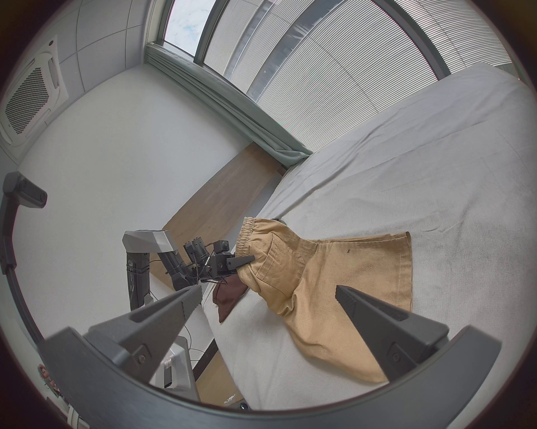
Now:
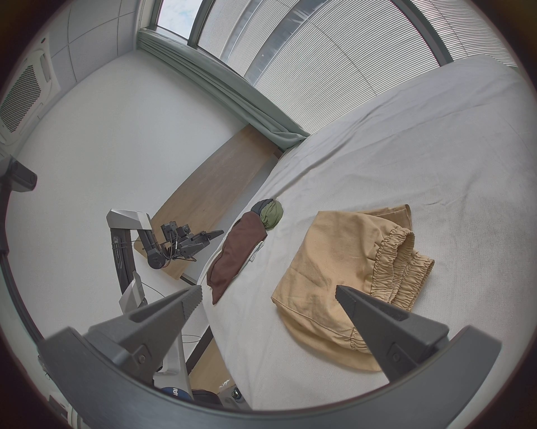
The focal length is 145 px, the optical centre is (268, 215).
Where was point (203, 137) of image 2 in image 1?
[209, 155]
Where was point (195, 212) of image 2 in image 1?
[200, 229]
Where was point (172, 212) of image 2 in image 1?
[178, 229]
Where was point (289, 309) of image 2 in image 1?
[296, 328]
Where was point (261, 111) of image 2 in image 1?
[265, 129]
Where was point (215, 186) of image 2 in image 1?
[220, 203]
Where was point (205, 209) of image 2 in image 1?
[210, 226]
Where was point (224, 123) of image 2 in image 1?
[229, 141]
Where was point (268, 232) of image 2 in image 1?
hidden
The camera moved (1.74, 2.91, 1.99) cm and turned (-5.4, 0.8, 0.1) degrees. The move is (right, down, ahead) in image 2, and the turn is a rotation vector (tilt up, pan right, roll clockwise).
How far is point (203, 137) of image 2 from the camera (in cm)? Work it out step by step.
Same point in image 1: (209, 155)
Lens distortion: too large to triangulate
Estimated depth: about 110.5 cm
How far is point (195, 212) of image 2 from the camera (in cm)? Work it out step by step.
Same point in image 1: (200, 229)
Lens distortion: small
Corrected for the turn = (200, 229) rotated by (5.4, -0.8, -0.1) degrees = (198, 215)
Shift in x = 198 - 195 = 3 px, too small to triangulate
Estimated depth: about 96.9 cm
